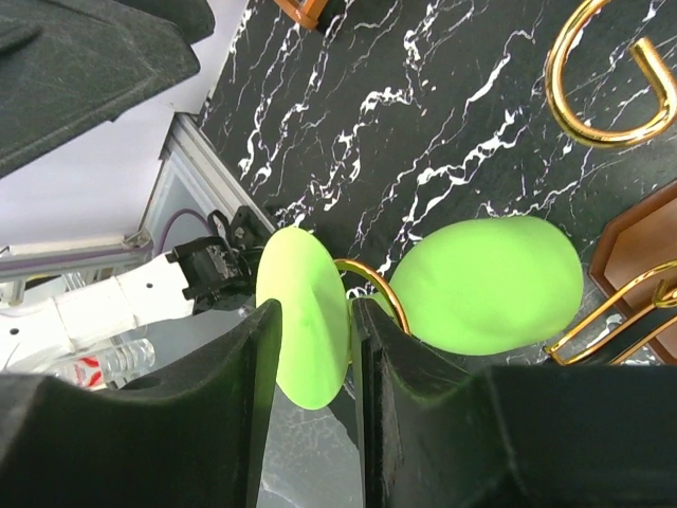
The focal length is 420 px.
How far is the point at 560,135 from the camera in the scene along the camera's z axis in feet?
1.141

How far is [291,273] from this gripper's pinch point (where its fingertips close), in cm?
2.2

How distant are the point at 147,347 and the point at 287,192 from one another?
50.9 centimetres

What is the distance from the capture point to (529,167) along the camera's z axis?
0.366 metres

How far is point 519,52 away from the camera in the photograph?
0.358 meters

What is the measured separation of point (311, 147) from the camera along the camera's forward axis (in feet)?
1.691

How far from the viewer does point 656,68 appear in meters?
0.104

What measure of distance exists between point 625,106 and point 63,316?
0.519 metres

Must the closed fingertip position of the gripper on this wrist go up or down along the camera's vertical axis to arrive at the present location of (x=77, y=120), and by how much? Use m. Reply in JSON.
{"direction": "up", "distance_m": 0.053}

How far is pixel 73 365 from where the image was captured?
0.731m

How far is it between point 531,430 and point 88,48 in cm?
12.2

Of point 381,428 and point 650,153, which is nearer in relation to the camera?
point 381,428

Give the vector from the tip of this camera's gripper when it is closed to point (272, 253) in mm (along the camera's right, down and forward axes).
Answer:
(-20, -19, 25)

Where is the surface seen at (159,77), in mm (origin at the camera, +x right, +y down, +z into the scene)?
(-47, -47, 109)

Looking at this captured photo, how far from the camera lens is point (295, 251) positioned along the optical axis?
0.166 meters

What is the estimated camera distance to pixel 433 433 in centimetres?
5.1

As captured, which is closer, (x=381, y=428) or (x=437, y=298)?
(x=381, y=428)

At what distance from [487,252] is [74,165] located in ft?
2.136

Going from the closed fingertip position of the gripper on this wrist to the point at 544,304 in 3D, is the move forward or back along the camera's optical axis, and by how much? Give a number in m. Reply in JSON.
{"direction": "forward", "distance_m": 0.073}

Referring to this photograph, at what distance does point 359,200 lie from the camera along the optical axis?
1.581 feet

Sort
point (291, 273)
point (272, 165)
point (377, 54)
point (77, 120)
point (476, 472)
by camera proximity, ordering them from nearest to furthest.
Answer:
point (476, 472), point (77, 120), point (291, 273), point (377, 54), point (272, 165)

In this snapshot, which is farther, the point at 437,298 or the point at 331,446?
the point at 331,446

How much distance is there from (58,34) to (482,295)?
19.0 centimetres

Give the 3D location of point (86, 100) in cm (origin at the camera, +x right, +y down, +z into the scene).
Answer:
(-6.5, -4.1, 10.6)

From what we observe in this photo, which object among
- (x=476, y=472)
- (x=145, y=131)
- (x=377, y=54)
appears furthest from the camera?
(x=145, y=131)

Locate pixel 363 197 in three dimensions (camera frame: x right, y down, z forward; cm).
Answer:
(2.8, -6.9, 47.8)

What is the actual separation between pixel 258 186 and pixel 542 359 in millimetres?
410
